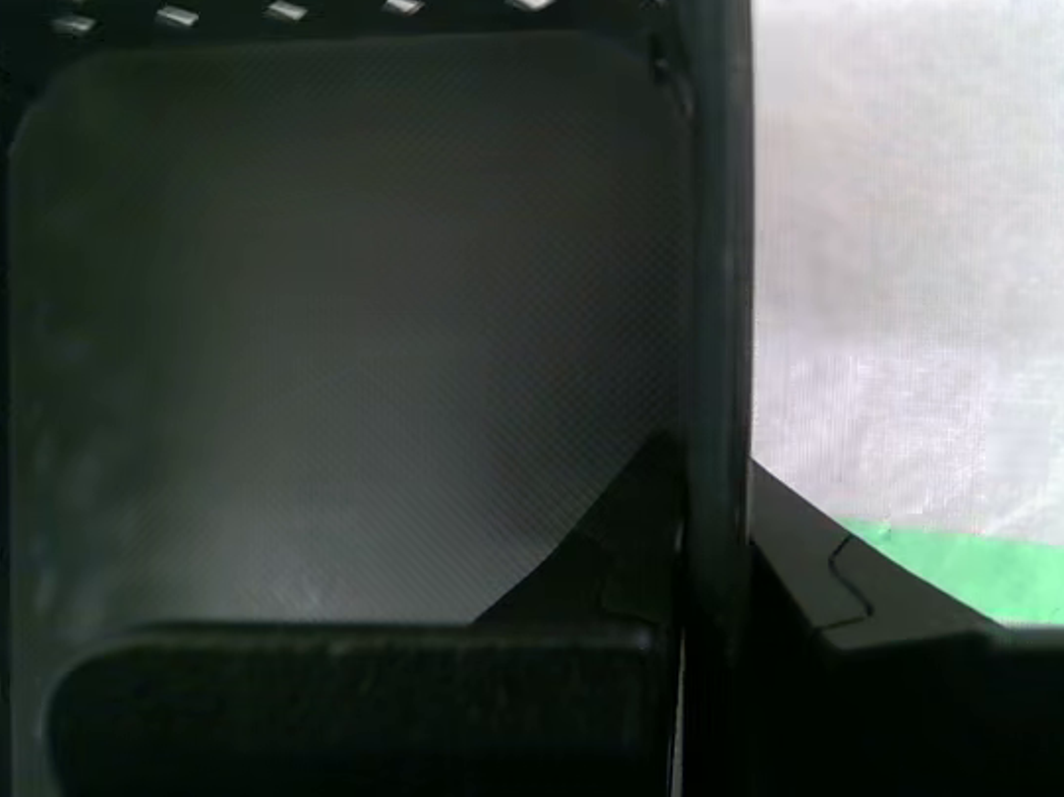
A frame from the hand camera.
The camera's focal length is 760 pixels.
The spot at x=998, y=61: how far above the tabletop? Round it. about 0 in
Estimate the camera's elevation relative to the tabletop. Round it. about 7 in
